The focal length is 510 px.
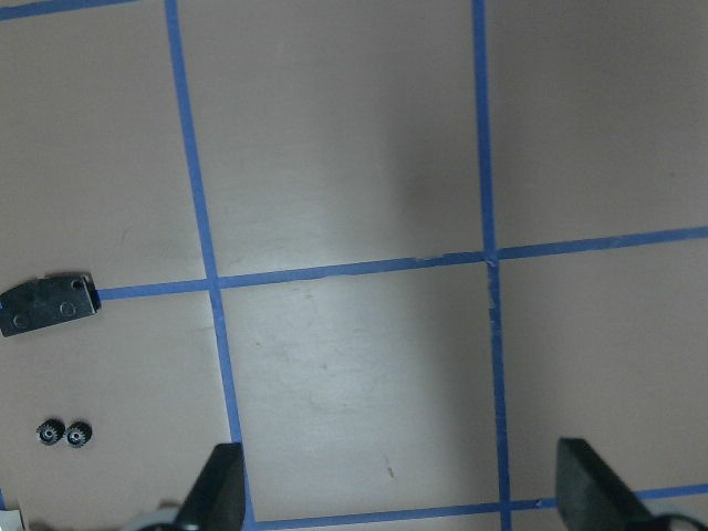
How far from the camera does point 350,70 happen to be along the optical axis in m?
0.41

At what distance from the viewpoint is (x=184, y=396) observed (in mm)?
470

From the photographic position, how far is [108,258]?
1.472ft

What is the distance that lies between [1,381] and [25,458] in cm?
7.9

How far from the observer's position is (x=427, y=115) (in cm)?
41.8

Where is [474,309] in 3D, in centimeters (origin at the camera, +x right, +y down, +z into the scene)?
(10.2, 3.6, 44.6)

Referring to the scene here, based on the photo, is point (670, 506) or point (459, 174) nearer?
point (459, 174)

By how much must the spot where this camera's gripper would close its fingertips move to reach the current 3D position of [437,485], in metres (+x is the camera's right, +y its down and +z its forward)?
(0.062, 0.145, 0.317)

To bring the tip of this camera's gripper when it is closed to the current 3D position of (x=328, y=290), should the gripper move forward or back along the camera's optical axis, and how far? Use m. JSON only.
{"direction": "forward", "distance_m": 0.287}

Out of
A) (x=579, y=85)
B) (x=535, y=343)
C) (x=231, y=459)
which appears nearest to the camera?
(x=231, y=459)

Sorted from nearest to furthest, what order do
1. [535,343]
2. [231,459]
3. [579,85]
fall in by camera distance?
[231,459]
[579,85]
[535,343]

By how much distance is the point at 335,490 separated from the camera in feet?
1.58

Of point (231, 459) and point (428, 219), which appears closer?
point (231, 459)

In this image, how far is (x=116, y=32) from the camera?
0.41 m

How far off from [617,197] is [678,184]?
1.96 inches

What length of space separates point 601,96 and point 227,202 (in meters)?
0.32

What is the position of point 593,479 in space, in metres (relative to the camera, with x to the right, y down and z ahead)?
(0.056, 0.050, 0.122)

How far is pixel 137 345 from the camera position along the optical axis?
0.46 m

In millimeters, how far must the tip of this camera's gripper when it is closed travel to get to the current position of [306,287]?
296

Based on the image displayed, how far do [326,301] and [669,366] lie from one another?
306 mm

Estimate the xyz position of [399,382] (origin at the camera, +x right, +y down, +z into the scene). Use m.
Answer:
(0.038, 0.103, 0.461)

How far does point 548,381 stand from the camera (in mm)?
456

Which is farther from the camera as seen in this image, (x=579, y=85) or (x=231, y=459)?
(x=579, y=85)

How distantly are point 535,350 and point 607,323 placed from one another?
0.07m

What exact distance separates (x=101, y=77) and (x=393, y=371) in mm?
350

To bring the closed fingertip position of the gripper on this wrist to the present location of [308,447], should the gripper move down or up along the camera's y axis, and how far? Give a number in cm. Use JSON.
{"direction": "down", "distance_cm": 10.9}

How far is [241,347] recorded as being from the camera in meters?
0.46
